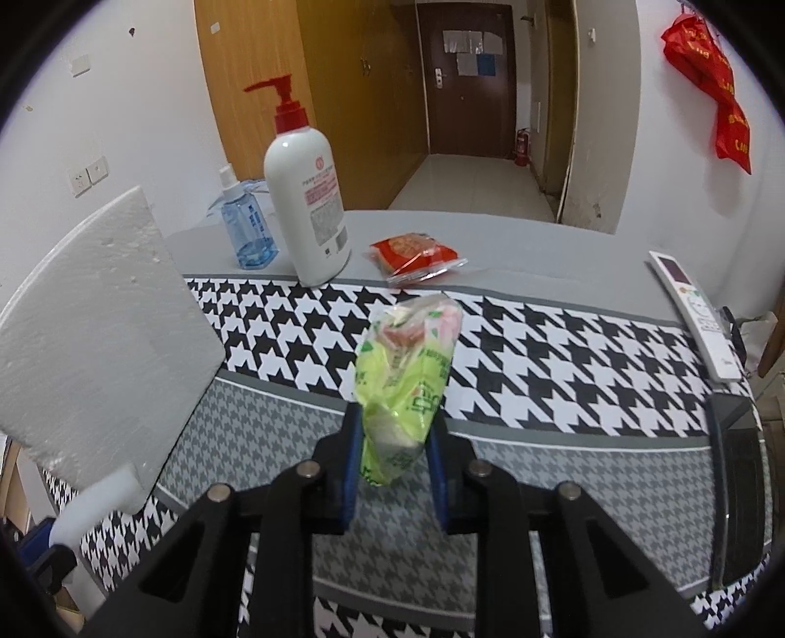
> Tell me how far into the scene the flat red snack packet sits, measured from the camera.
Approximately 25.5 cm
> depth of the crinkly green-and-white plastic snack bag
Approximately 11.2 cm
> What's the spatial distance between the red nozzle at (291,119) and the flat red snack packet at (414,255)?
Approximately 15.9 cm
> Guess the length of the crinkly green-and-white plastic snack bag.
Approximately 8.7 cm
